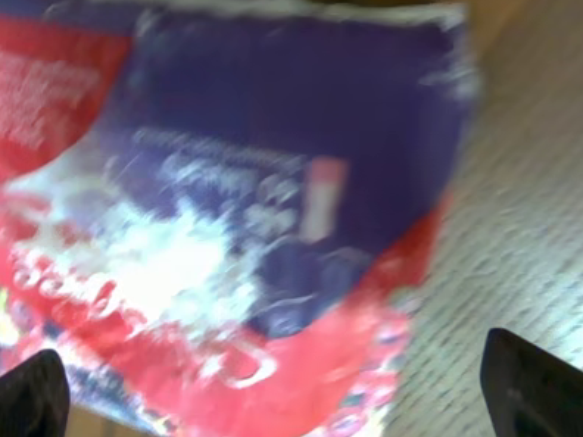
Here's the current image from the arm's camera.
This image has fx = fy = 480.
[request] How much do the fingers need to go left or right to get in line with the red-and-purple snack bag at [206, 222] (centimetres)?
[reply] 1.2 cm left.
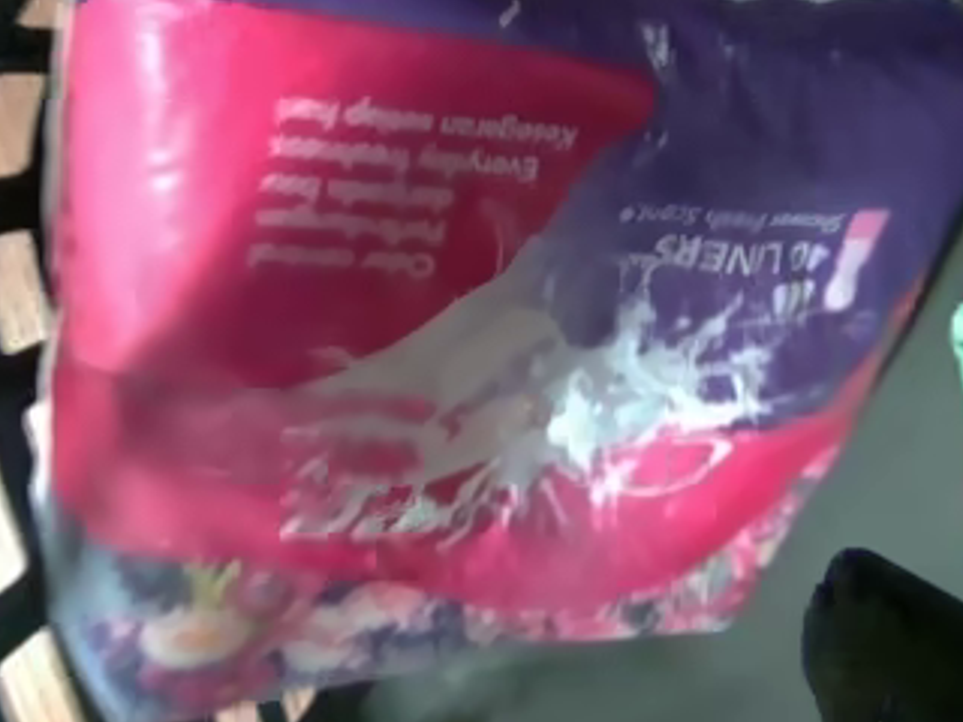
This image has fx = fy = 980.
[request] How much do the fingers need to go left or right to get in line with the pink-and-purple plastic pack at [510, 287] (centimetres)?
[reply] 2.4 cm right.
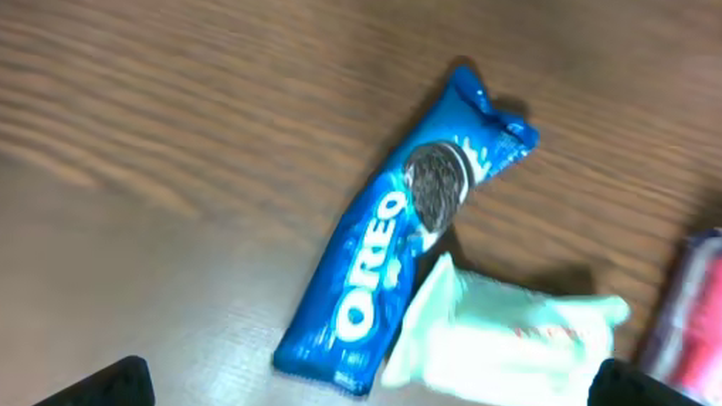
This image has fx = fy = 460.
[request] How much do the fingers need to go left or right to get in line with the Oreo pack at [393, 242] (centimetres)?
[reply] 1.3 cm right.
